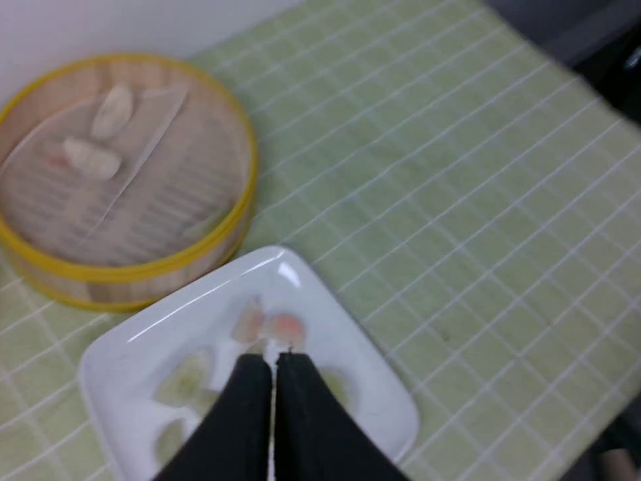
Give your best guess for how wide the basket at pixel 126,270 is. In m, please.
Roughly 0.265 m

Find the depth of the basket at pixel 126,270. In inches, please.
Roughly 20.3 in

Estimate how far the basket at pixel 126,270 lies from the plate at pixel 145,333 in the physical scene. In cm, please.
Roughly 6.9 cm

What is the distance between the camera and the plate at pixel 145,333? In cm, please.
Roughly 54.9 cm

